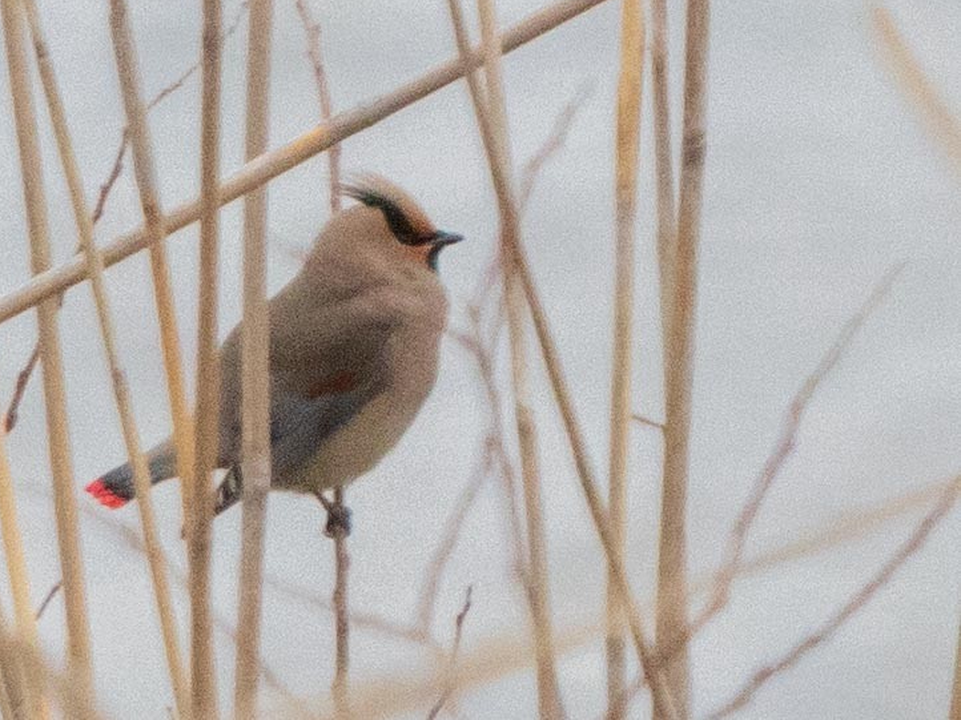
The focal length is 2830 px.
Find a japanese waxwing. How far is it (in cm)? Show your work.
Position in the image: (336, 353)
Edge pixels: (218, 510), (429, 220)
Size in the image = √((429 - 218)² + (510 - 220)²) = 359 px
Actual size ≈ 13.5 cm
Depth = focal length · actual size / size in the image = 2830 · 13.5 / 359 = 106.4 cm
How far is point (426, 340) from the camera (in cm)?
108.1
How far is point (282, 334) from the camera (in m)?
1.084
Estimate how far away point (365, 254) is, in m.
1.102
